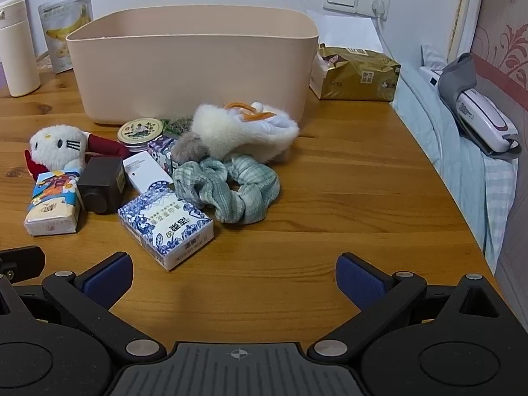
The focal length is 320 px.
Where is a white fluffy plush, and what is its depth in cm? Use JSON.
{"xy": [246, 131], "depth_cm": 25.8}
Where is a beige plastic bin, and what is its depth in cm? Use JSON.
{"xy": [195, 65], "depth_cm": 30.3}
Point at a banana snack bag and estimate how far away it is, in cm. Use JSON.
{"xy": [65, 27], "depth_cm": 50.8}
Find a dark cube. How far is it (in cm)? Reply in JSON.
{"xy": [101, 187], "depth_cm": 24.3}
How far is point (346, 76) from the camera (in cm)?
42.5
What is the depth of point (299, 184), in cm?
30.0
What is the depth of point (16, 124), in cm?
39.0
